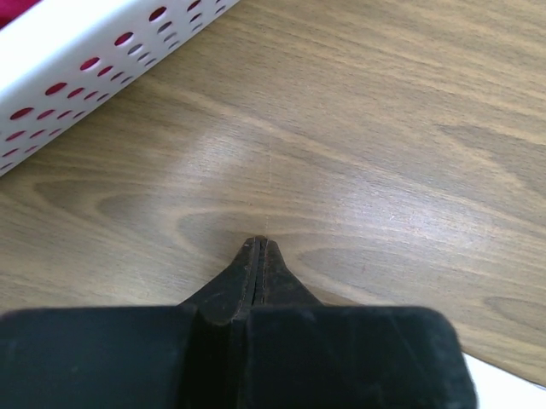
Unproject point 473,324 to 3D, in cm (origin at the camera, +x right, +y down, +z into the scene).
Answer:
(9.7, 5.7, 16.3)

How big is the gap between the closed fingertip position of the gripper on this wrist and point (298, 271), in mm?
21

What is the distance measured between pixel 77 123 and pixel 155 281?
0.253ft

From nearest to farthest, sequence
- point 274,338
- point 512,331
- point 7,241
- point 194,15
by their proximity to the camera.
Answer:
point 274,338 < point 194,15 < point 7,241 < point 512,331

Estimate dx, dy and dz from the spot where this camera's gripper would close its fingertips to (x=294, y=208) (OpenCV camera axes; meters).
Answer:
(0.015, -0.017, 0.002)

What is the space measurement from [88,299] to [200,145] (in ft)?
0.28

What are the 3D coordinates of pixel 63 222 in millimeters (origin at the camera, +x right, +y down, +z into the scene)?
(-93, 6, 145)

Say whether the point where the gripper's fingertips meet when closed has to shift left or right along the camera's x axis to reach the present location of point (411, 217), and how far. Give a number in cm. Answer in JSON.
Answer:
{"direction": "right", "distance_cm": 7.0}

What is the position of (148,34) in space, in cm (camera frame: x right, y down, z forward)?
(-3.8, -5.2, 9.9)

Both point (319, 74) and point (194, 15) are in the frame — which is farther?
point (319, 74)

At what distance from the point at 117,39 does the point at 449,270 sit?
0.534ft

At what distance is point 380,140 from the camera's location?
0.15m

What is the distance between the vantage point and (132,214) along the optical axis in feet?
0.48

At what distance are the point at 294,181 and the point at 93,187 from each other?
8.9cm

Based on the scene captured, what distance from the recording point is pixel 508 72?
15.4cm

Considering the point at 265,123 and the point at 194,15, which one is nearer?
the point at 194,15

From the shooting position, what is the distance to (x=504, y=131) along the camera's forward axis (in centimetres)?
15.6

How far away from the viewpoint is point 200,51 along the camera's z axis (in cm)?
14.4

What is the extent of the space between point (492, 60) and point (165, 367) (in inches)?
7.26

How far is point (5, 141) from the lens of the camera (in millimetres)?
100

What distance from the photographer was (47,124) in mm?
110

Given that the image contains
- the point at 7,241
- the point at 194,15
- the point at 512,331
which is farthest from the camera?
the point at 512,331

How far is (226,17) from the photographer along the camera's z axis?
0.14 metres

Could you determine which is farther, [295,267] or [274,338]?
[295,267]

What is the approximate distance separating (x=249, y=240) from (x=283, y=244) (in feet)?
0.06

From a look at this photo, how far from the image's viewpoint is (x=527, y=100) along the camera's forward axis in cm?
15.5

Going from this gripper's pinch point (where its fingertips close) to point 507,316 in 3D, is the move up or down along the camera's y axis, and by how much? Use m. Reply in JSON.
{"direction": "down", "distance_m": 0.037}
